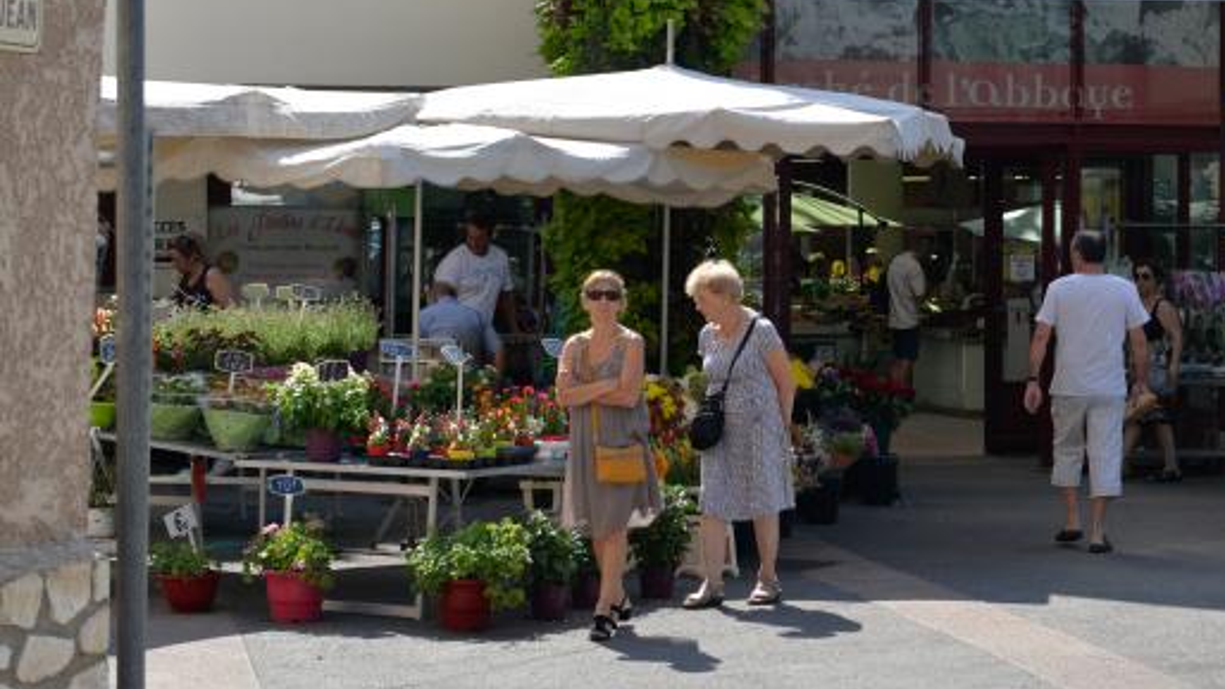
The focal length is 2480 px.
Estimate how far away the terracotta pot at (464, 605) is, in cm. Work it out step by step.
Opposite edges: (464, 578), (464, 632)
Physical size ~ 23.3 cm
Apparent size = 632 - 578 = 54 px
Distance = focal length * physical size / apparent size = 2480 * 23.3 / 54 = 1070.1 cm
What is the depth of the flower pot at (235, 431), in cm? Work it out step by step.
Opposite edges: (201, 413), (269, 419)
Physical size ~ 32.5 cm
Apparent size = sqrt((269 - 201)**2 + (419 - 413)**2) = 68 px
Distance = focal length * physical size / apparent size = 2480 * 32.5 / 68 = 1185.3 cm
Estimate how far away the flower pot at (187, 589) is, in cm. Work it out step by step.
Opposite edges: (159, 590), (217, 590)
Physical size ~ 25.7 cm
Apparent size = 217 - 159 = 58 px
Distance = focal length * physical size / apparent size = 2480 * 25.7 / 58 = 1098.9 cm
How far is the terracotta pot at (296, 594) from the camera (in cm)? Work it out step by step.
Opposite edges: (265, 597), (323, 597)
Physical size ~ 25.4 cm
Apparent size = 323 - 265 = 58 px
Distance = focal length * physical size / apparent size = 2480 * 25.4 / 58 = 1086.1 cm
